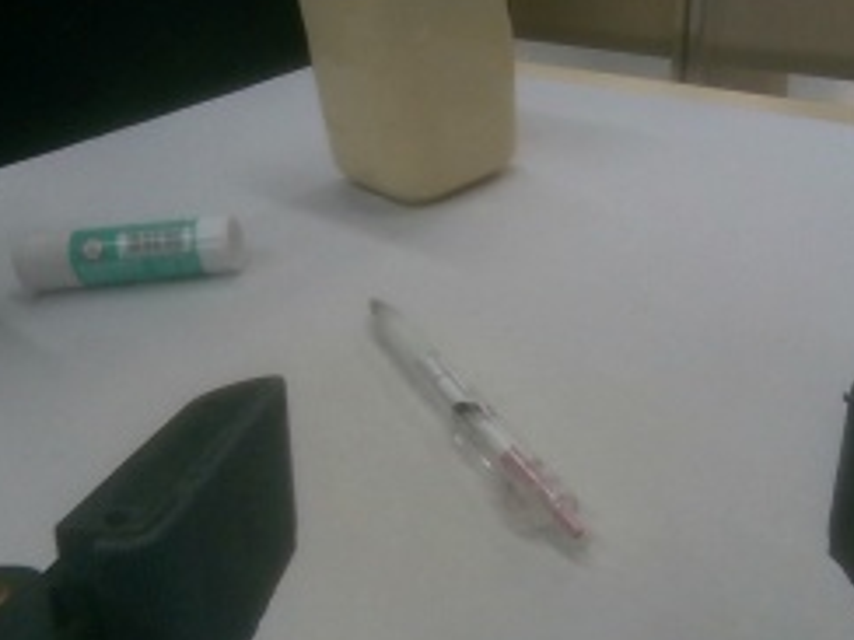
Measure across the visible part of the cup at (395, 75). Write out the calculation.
Actual size ≈ 10.0 cm
Opposite edges: (316, 83), (511, 65)
Size in pixels = √((511 − 316)² + (83 − 65)²) = 196 px
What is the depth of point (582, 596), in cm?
19.1
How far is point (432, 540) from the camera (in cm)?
21.0
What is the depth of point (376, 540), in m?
0.212
